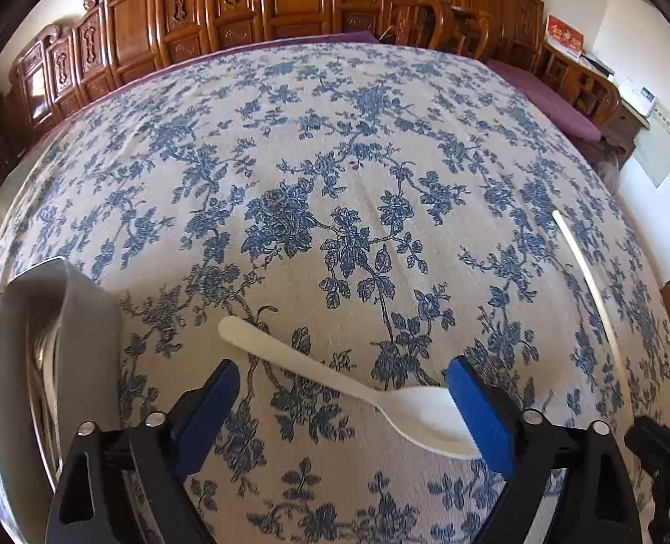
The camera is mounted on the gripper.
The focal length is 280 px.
1. From where the camera stands, is the floral tablecloth at x=344, y=181 or the white plastic spoon at x=317, y=375 closer?
the white plastic spoon
2. Compute the depth of the surface at x=352, y=456 in camera coordinates. No need to be exact.
0.11 meters
3. What's the camera depth reading for the surface at x=559, y=281? No need to be exact.
0.16 meters
4. Is it the surface at x=307, y=96 or the surface at x=432, y=218 that's closer to the camera?
the surface at x=432, y=218
